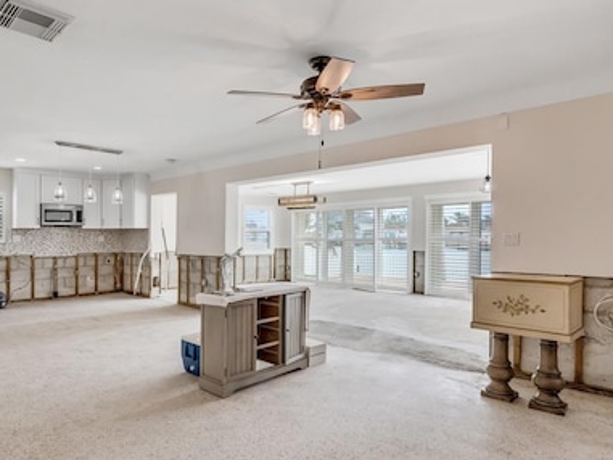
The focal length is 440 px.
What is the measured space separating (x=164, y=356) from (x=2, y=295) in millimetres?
4714

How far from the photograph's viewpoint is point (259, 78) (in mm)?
3653

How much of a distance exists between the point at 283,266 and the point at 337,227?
2.02 meters

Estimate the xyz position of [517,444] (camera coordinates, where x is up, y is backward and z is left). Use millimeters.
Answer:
(-1400, -3065, -1334)

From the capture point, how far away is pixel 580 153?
13.6 feet

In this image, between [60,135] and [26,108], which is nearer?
[26,108]

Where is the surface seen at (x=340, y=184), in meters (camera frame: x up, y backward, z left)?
(1.04, -10.25, -0.68)

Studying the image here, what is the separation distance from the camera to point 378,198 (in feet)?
35.6

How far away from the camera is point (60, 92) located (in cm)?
378

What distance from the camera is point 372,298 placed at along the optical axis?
9597 mm

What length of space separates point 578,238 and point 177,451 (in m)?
3.69

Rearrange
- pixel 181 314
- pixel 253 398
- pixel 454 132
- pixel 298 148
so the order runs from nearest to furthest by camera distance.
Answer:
pixel 253 398 → pixel 454 132 → pixel 298 148 → pixel 181 314

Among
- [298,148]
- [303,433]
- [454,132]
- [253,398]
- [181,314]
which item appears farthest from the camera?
[181,314]

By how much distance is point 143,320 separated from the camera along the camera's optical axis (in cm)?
658

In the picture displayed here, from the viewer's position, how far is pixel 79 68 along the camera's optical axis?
10.7 feet

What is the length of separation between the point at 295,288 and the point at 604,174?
9.10 feet

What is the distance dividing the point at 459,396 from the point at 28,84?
457 centimetres

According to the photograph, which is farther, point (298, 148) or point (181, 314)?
point (181, 314)

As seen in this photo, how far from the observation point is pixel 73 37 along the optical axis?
275 centimetres

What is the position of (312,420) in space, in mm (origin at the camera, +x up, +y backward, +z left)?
(-1408, -3247, -24)

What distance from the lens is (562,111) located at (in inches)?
166

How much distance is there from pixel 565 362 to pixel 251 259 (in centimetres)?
853
